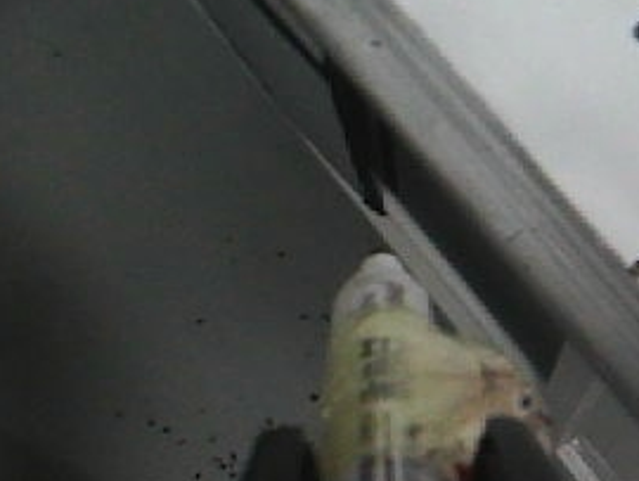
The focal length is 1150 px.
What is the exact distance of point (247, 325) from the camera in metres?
1.168

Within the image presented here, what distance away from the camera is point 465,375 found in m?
0.126

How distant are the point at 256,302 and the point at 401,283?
40.30 inches

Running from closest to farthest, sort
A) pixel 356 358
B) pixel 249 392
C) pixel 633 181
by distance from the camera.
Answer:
pixel 356 358, pixel 633 181, pixel 249 392

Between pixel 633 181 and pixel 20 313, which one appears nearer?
pixel 633 181

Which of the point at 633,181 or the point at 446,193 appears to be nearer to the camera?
the point at 633,181

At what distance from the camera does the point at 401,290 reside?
0.498ft

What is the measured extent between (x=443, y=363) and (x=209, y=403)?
103.7 cm

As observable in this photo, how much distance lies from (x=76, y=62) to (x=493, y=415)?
1217mm

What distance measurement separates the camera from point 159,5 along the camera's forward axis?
4.248 feet

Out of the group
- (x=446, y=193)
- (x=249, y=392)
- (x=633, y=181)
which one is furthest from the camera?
(x=249, y=392)

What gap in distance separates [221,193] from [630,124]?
101.1cm

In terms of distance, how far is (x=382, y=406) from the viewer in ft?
0.384

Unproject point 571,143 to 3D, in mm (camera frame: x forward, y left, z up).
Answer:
(228, -50, 19)

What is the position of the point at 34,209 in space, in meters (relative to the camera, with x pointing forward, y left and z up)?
(1.234, 0.296, 0.033)

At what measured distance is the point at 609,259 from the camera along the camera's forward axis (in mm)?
227

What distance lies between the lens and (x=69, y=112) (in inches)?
49.79

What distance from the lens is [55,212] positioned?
1.230m

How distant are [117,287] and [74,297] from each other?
4.4 centimetres

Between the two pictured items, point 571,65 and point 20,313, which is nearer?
point 571,65

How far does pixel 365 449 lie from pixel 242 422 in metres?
1.042

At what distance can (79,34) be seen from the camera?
1.293 metres

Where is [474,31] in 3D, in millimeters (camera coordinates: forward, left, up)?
(237, -32, 43)
